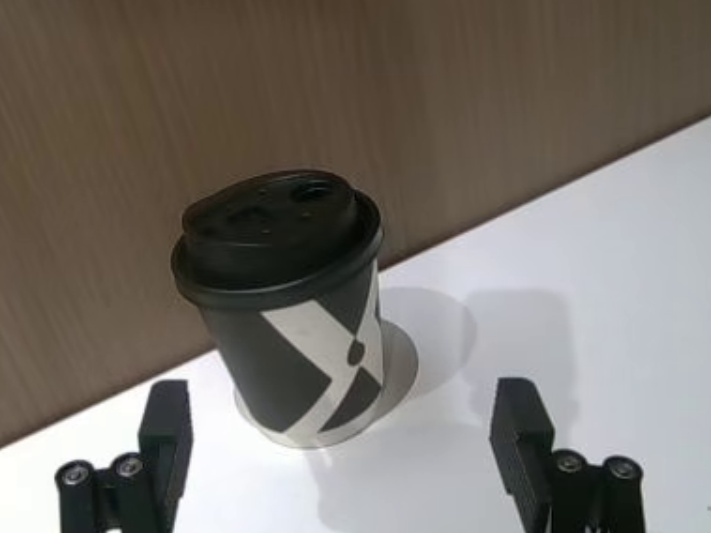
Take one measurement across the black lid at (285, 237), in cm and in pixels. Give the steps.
Real span ≈ 8.3 cm
Edges: (173, 262), (378, 217)
Span in the image = √((378 - 173)² + (262 - 217)²) = 210 px
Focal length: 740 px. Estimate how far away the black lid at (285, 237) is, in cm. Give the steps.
Depth = focal length × real span / span in the image = 740 × 8.3 / 210 = 29.2 cm
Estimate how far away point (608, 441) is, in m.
0.289
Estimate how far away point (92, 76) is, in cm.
32.7
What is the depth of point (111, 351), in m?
0.382
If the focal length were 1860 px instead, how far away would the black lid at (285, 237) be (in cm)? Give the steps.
Depth = focal length × real span / span in the image = 1860 × 8.3 / 210 = 73.5 cm
